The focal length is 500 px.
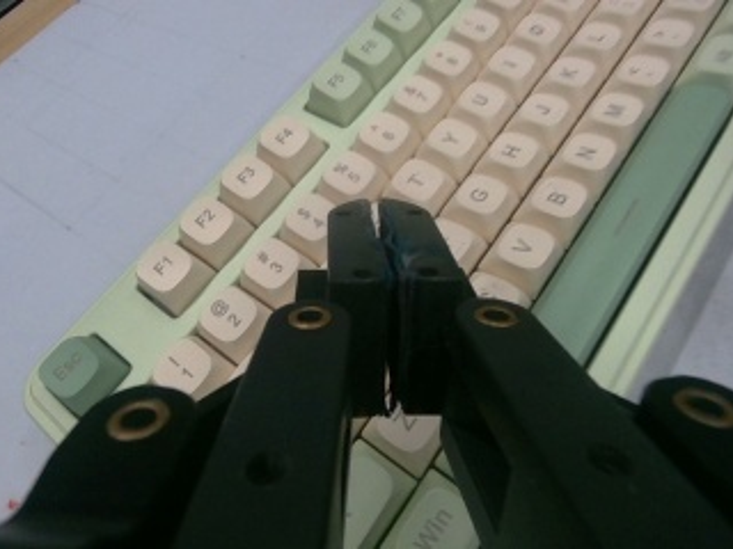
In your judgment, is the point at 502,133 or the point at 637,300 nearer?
the point at 637,300

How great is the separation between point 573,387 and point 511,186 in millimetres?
97

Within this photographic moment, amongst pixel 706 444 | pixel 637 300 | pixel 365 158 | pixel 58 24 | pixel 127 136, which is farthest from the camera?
pixel 58 24

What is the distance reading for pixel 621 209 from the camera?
0.138 meters

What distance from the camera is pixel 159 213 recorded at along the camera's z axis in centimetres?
20.8

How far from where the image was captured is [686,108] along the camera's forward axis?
152mm

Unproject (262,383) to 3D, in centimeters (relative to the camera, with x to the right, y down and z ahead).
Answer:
(-1.3, 1.4, 6.3)

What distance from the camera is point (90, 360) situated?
5.27 inches

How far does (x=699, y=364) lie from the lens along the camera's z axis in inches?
5.58

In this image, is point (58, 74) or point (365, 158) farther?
point (58, 74)

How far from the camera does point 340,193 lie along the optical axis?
15.1 cm

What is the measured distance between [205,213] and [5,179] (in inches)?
6.24

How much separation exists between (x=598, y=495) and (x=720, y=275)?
0.446 ft

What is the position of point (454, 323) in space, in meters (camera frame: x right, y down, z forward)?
(0.014, 0.008, 0.078)

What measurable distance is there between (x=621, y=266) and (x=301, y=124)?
0.106 m

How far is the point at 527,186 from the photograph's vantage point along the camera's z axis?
0.150 m

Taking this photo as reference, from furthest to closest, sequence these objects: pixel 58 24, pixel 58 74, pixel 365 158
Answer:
pixel 58 24
pixel 58 74
pixel 365 158

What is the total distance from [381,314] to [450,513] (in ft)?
0.179

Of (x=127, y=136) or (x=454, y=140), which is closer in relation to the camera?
(x=454, y=140)

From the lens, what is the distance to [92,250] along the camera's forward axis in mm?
205

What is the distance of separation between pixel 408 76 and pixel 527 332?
131 millimetres

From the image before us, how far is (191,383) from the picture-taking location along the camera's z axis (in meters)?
0.129

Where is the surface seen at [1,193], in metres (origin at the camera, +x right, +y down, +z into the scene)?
(-0.178, -0.040, 0.234)
